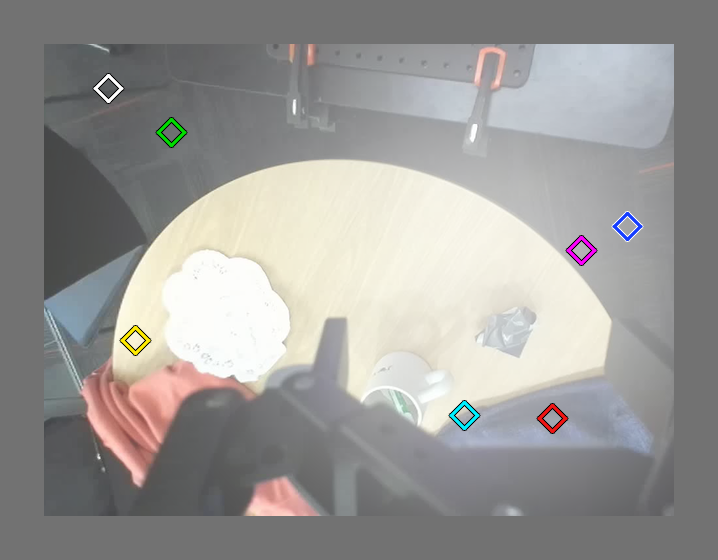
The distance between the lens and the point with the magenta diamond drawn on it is 1391 millimeters.
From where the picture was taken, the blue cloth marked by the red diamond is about 683 millimeters away.
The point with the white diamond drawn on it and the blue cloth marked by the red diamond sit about 1692 millimeters from each other.
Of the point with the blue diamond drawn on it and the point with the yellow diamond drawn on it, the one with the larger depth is the point with the blue diamond drawn on it.
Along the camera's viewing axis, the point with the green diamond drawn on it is 1632 millimeters out.
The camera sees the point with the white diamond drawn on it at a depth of 1651 millimeters.
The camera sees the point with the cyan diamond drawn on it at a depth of 746 millimeters.
